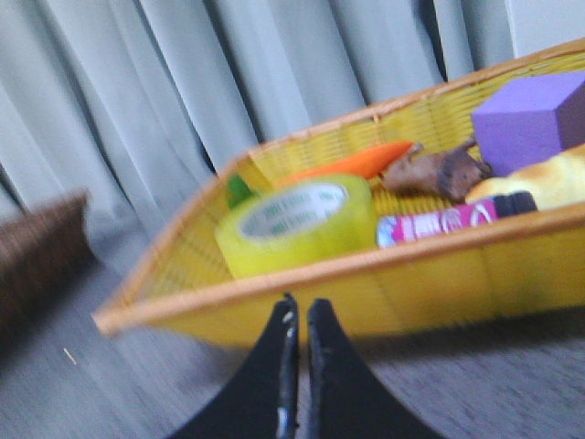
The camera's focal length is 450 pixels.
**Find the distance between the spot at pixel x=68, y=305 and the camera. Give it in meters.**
0.457

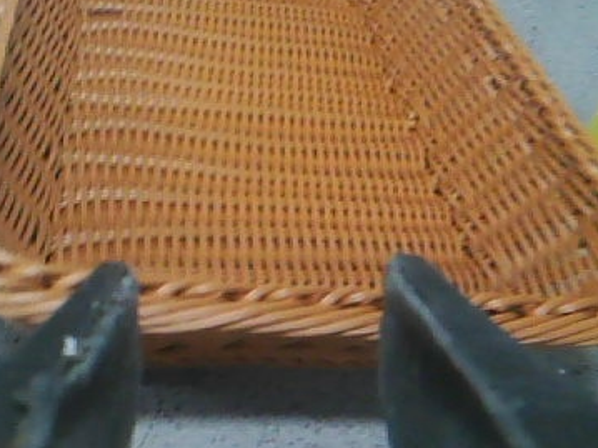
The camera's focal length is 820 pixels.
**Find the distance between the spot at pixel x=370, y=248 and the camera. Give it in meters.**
0.344

